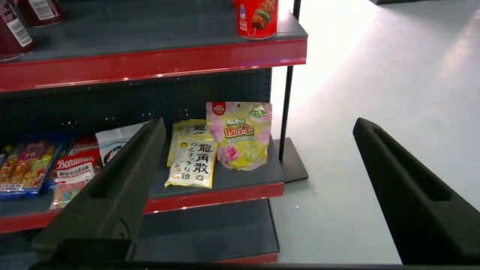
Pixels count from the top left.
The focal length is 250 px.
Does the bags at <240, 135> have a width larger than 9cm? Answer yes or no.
yes
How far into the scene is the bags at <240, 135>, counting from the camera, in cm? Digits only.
65.7
